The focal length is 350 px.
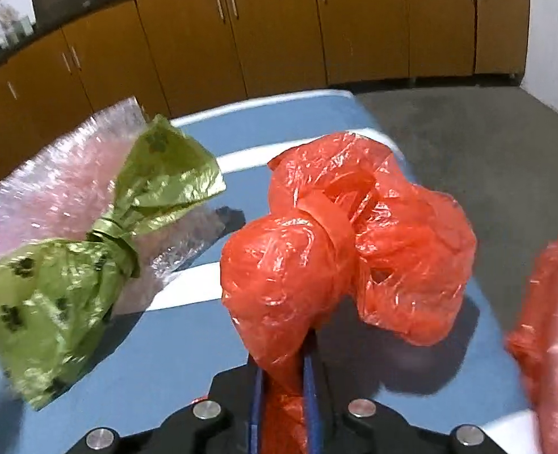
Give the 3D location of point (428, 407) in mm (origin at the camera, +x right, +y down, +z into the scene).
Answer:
(65, 78, 128)

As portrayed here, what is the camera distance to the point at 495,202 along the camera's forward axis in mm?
930

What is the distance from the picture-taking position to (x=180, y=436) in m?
0.06

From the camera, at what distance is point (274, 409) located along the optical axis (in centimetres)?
9.6

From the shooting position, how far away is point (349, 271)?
0.350 ft

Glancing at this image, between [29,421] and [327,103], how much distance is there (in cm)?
39.4

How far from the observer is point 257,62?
1.46m

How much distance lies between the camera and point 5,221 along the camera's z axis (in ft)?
0.52

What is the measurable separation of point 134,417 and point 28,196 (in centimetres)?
13.6

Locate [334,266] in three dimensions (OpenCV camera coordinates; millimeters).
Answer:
(16, 12, 102)

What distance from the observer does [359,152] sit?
0.14 metres

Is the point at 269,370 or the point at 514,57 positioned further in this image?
the point at 514,57

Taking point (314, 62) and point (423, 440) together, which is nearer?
point (423, 440)

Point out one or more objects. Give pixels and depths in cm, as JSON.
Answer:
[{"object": "table", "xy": [149, 356], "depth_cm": 17.2}, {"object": "knotted orange plastic bag", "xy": [342, 237], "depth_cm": 10.6}, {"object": "green knotted bag", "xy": [86, 259], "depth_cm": 17.5}]

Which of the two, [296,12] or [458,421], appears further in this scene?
[296,12]

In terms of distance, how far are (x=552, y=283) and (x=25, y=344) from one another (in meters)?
0.31

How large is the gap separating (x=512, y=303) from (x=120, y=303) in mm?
814

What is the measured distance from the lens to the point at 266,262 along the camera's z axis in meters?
0.10
